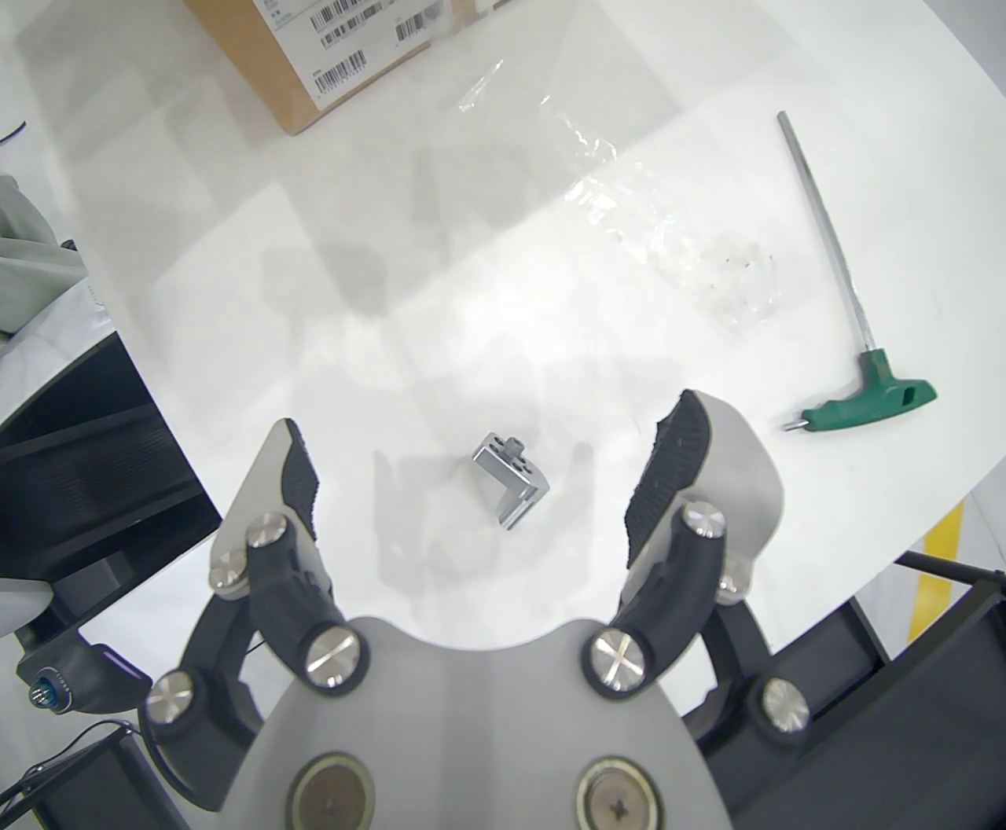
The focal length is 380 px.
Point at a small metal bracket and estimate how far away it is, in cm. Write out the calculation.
Location: (497, 457)
Edges: (483, 441), (528, 509)
Apparent span = sqrt((528 - 483)^2 + (509 - 441)^2) = 82 px
Real span ≈ 4.3 cm
Depth = focal length * real span / apparent span = 380 * 4.3 / 82 = 19.9 cm
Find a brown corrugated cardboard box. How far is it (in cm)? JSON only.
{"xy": [236, 24], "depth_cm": 15.5}
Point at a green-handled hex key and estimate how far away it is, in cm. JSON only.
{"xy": [885, 396], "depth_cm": 18.2}
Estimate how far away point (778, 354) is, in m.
0.202
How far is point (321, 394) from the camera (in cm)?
22.2
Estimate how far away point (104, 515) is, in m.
0.453
